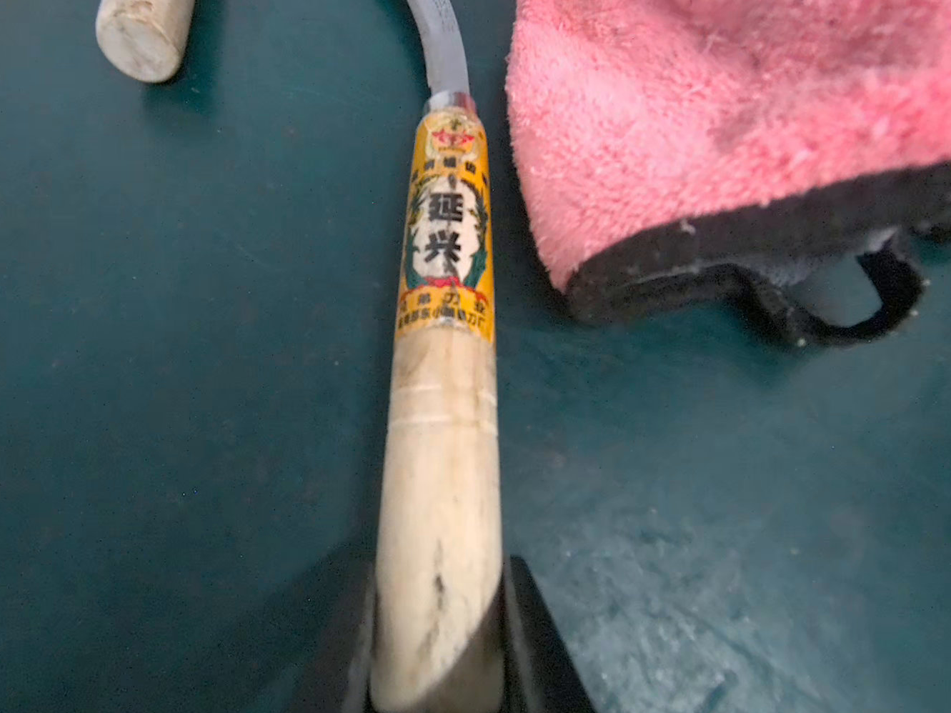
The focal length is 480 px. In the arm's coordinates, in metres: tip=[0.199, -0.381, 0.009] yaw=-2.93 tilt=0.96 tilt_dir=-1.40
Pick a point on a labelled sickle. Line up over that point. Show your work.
Labelled sickle: pixel (441, 474)
Going straight down, the gripper lands at: (436, 598)
Offset right in the picture ≈ -0.001 m
Offset up in the picture ≈ 0.016 m
Picture right, in the arm's axes = (cos(yaw), sin(yaw)) = (cos(-2.93), sin(-2.93)) = (-0.978, -0.210)
Picture up, in the arm's axes = (-sin(yaw), cos(yaw)) = (0.210, -0.978)
Move = offset right × picture right + offset up × picture up = -0.001 × (-0.978, -0.210) + 0.016 × (0.210, -0.978) = (0.004, -0.015) m
New position = tip + move = (0.199, -0.381) + (0.004, -0.015) = (0.203, -0.396) m
Distance to move = √(0.004² + (-0.015)²) = 0.016 m
Lined up to begin with (within 0.02 m)? 0.016 < 0.02, so yes
